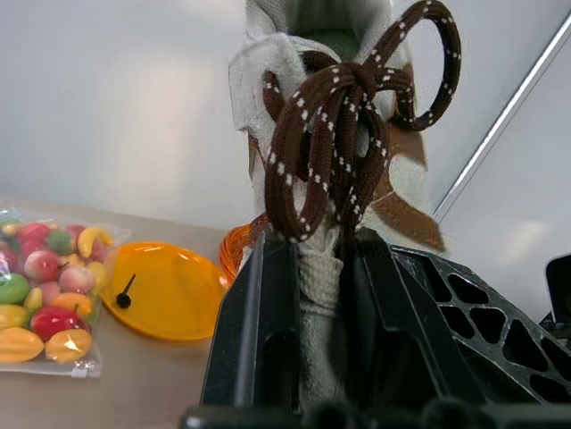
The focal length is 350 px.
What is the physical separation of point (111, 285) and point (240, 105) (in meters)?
0.40

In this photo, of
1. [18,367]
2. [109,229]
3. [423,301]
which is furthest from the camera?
[109,229]

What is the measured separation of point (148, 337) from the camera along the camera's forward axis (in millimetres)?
377

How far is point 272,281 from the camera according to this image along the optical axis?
0.217 ft

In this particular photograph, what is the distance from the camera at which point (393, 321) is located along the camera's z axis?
61 mm

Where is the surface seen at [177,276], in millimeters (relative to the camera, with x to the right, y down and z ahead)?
(-150, 85, 490)

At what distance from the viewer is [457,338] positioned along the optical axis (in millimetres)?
70

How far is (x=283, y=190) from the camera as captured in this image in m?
0.07

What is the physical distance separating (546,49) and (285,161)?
3.345 ft

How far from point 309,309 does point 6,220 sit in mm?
465

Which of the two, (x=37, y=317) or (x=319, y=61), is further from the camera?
(x=37, y=317)

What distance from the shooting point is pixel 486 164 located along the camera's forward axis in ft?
2.99

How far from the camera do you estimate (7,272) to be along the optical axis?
33.0 centimetres

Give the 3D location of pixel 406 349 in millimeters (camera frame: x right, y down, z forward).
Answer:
(21, 23, 60)

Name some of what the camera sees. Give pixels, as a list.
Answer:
- orange lid (165, 290)

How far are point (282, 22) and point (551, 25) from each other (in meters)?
1.00

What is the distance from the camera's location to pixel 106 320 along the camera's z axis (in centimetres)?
37.5

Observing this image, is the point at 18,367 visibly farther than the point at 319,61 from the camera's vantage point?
Yes
